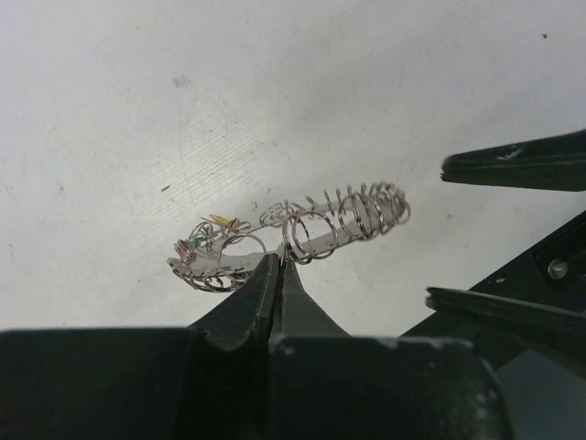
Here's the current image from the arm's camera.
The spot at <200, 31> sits 42 cm from the camera.
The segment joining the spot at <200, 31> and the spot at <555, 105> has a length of 47 cm.
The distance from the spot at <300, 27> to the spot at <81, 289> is 43 cm.
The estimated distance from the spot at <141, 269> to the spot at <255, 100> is 26 cm.
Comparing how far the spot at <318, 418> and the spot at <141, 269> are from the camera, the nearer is the spot at <318, 418>.
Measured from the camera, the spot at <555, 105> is 48 cm away.
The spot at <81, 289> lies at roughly 46 cm from the camera.
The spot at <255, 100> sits 44 cm from the camera.
